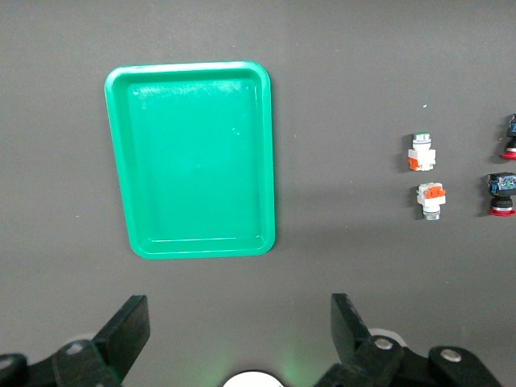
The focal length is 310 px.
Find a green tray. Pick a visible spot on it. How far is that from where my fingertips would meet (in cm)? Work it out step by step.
Where the fingertips would meet: at (240, 315), depth ≈ 16.4 cm
Green tray: at (190, 124), depth ≈ 53.4 cm
Forward = object depth - fingertip depth = 53.4 - 16.4 = 37.0 cm
Right of the fingertips ≈ -10.9 cm
Down from the fingertips ≈ -18.6 cm
Total distance = sqrt(forward^2 + right^2 + down^2) = sqrt(37.0^2 + (-10.9)^2 + (-18.6)^2) = 42.8 cm
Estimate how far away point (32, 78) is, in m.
0.512
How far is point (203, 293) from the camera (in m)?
0.623
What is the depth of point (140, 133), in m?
0.537
